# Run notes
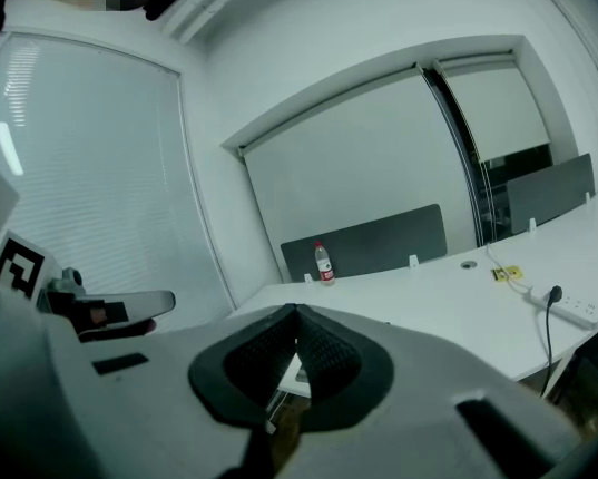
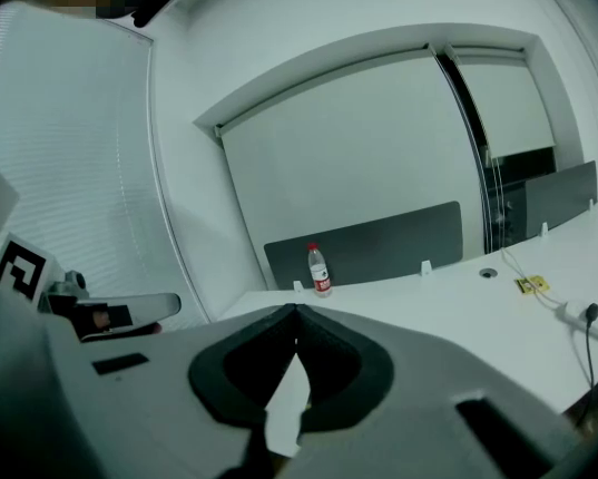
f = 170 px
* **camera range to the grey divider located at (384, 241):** 58.6 centimeters
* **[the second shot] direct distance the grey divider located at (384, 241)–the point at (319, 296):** 33.9 centimeters
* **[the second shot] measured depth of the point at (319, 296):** 67.7 centimeters
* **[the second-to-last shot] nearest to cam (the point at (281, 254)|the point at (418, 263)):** the point at (418, 263)
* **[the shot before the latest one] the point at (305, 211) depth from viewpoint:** 104.0 centimeters
